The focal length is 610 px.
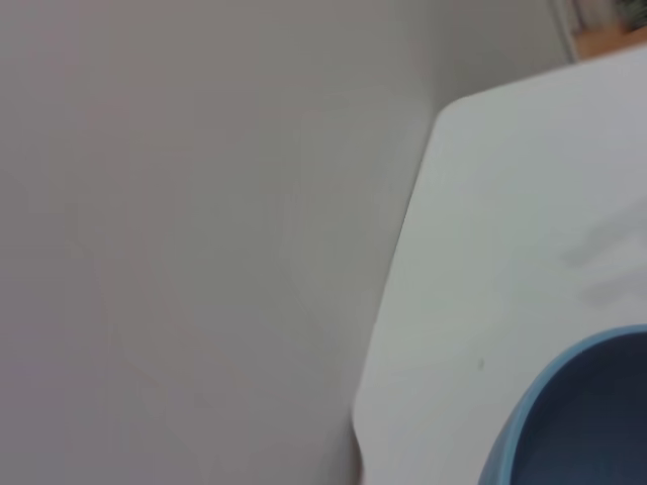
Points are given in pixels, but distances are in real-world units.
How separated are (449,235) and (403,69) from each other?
0.196 m

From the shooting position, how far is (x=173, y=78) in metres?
0.373

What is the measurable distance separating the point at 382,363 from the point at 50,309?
27.5 centimetres

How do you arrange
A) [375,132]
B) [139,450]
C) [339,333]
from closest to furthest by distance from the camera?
[139,450] → [339,333] → [375,132]

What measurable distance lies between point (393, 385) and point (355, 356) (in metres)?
0.041

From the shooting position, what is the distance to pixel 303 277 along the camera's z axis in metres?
0.458

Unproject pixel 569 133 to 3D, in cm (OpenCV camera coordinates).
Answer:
(23.0, -10.2, 56.5)

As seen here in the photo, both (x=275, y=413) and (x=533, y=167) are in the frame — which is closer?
(x=275, y=413)

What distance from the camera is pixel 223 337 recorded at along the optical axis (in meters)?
0.384

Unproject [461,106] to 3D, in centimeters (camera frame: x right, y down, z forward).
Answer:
(16.2, -15.6, 69.2)

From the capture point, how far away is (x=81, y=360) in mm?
304

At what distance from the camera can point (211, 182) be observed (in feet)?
1.282

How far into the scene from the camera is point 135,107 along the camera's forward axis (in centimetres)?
34.8

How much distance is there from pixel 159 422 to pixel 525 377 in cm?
23.9

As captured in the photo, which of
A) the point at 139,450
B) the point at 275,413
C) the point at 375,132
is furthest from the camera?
the point at 375,132

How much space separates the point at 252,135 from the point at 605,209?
27.7 centimetres

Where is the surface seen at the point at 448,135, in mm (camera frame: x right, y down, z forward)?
(142, -119, 666)

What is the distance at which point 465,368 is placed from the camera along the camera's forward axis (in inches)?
17.60

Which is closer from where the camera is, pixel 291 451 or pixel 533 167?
pixel 291 451

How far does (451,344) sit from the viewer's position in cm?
46.9

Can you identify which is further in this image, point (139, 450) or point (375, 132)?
point (375, 132)

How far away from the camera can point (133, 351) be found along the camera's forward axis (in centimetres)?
32.9

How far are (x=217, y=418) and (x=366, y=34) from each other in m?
0.383
